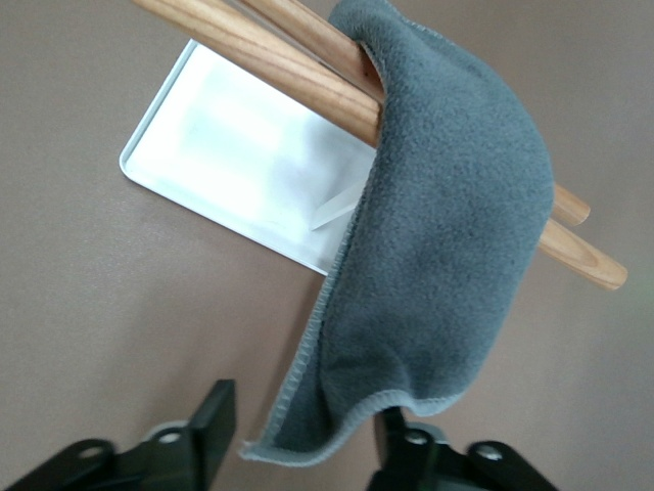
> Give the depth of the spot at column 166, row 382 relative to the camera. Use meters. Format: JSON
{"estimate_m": 0.228}
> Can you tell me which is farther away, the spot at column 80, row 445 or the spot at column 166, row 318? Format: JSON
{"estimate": "spot at column 166, row 318"}
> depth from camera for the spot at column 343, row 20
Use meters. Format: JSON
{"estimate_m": 0.169}
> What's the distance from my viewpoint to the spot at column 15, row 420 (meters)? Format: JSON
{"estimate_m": 0.201}
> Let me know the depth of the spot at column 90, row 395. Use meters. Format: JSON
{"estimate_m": 0.214}
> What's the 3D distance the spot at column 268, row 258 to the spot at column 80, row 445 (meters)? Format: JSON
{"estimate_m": 0.160}
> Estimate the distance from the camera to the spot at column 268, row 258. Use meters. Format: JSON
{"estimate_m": 0.255}
